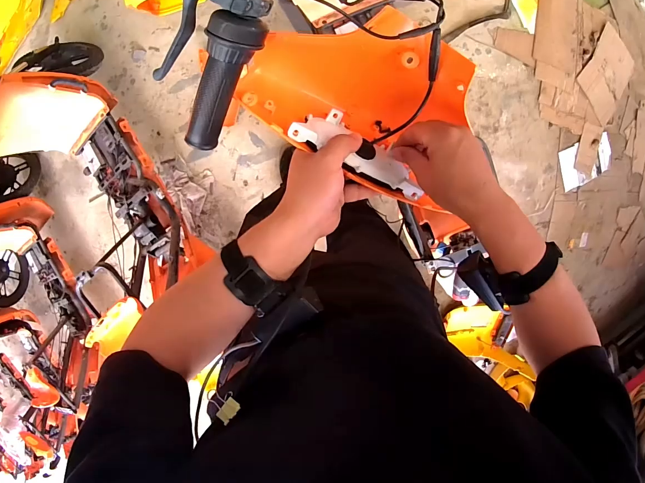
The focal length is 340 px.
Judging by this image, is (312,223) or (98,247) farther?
(98,247)

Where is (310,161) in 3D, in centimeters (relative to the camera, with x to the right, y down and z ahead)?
(-1.1, -7.4, 31.1)

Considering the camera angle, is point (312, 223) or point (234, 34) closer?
point (234, 34)

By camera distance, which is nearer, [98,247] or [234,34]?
[234,34]

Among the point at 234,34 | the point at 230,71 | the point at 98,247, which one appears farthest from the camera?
the point at 98,247

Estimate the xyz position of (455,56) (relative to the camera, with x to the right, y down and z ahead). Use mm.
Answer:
(141, -190, 297)

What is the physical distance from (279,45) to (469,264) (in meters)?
0.313

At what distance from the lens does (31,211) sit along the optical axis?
1.082 meters

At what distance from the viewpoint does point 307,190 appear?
0.997ft

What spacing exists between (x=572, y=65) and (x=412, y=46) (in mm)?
1321

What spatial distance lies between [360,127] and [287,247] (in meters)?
0.191

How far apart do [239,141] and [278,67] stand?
921 millimetres

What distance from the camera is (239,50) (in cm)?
24.7

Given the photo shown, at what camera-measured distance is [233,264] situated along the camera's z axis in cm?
29.9

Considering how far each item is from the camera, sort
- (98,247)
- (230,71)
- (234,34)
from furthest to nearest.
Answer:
1. (98,247)
2. (230,71)
3. (234,34)

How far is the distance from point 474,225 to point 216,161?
3.586ft

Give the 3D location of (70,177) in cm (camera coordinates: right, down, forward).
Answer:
(-112.5, -27.4, 119.4)

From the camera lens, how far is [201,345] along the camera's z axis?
0.966 ft

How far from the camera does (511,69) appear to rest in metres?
1.084

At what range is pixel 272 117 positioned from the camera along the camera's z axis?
1.094 ft

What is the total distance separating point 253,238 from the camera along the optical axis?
0.306 meters

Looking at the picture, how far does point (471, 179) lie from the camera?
0.936 feet

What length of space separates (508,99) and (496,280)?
115.7 centimetres
